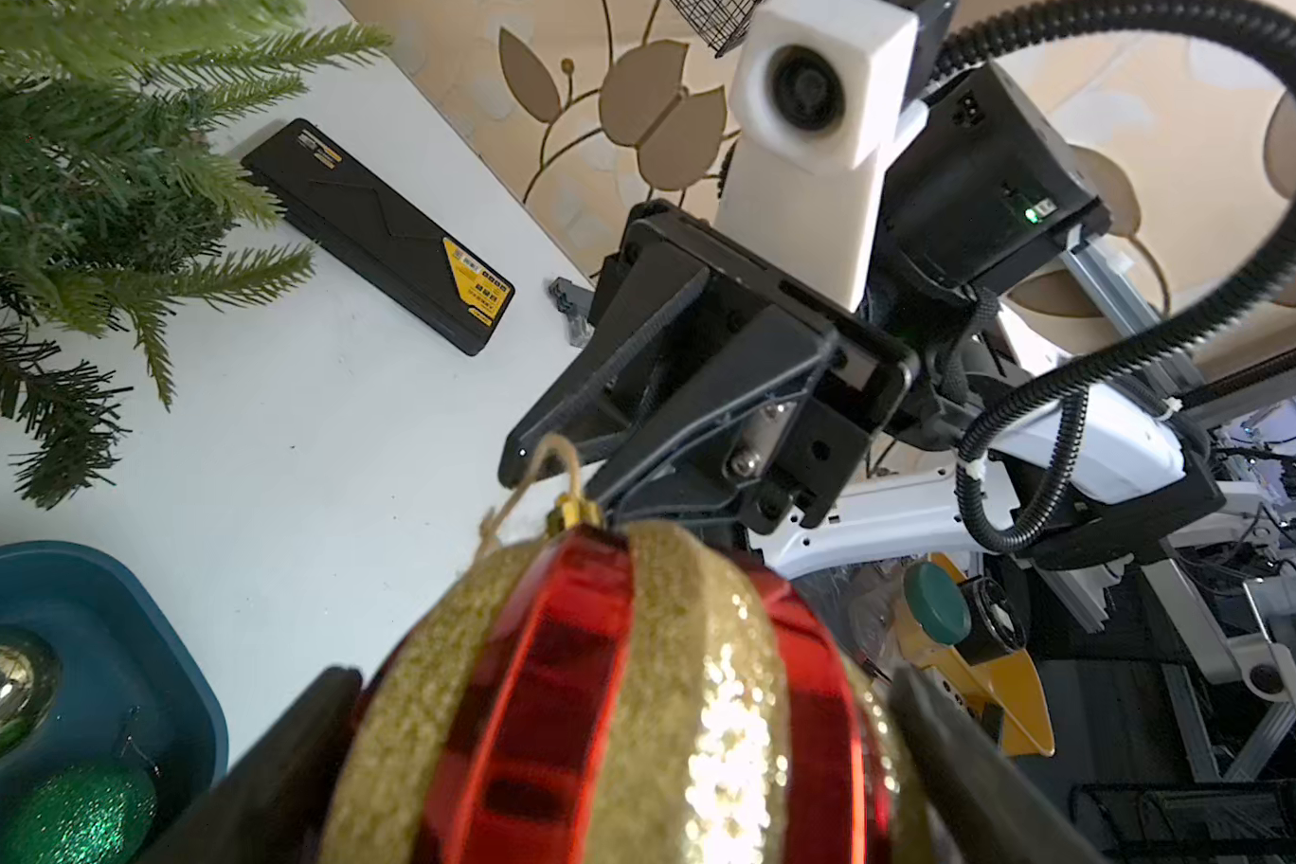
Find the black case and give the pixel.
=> (387, 235)
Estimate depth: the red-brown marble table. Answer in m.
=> No red-brown marble table in view.
